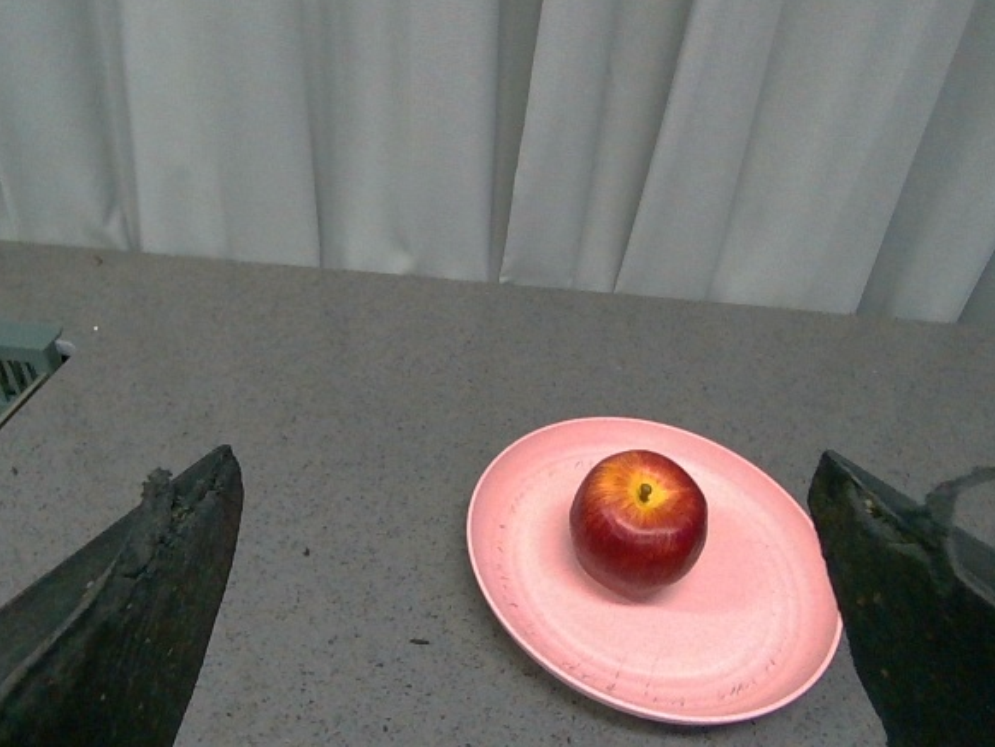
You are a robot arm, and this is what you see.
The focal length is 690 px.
my fingertips and the plate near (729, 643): how far apart? -> roughly 356 millimetres
my fingertips and the apple: how far apart? -> roughly 301 millimetres
